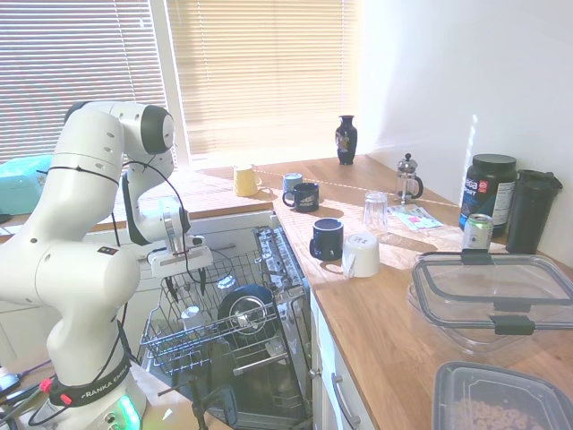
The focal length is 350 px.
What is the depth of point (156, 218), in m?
1.032
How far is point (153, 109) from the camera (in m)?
0.707
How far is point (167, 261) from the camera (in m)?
1.151
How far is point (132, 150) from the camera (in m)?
0.727
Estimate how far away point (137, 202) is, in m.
0.962
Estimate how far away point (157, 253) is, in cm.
114.9
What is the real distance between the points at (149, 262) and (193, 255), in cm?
13.8
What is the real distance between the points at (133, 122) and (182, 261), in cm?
58.0
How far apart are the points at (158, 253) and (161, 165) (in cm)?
38.7
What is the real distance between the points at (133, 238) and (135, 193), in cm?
15.9
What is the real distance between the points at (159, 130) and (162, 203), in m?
0.448
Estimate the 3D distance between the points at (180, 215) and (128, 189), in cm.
17.7
